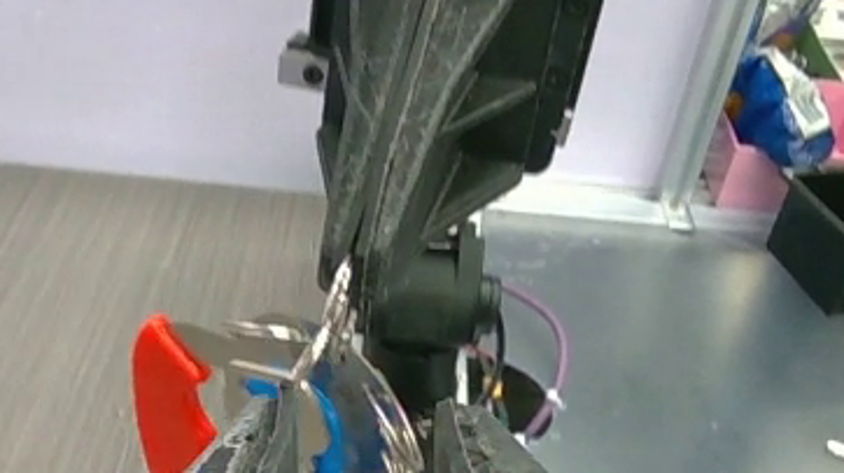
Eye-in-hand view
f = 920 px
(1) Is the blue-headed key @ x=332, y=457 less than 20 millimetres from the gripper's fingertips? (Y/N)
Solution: N
